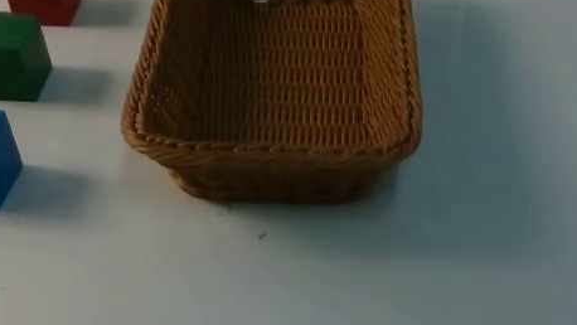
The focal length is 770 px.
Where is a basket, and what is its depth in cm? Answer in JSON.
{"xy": [279, 68], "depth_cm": 63.7}
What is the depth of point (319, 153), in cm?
48.1
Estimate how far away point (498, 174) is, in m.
0.563
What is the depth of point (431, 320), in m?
0.476
